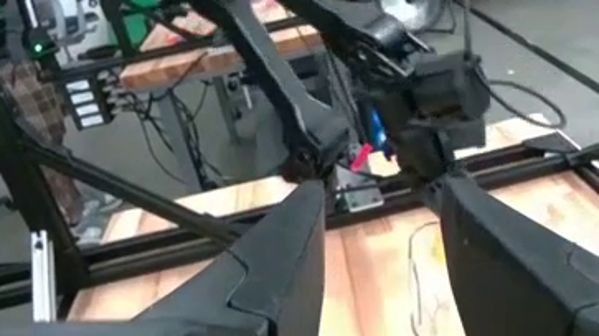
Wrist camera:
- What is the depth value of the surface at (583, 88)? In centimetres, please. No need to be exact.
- about 276 cm
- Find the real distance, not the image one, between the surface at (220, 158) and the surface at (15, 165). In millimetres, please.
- about 1953 mm
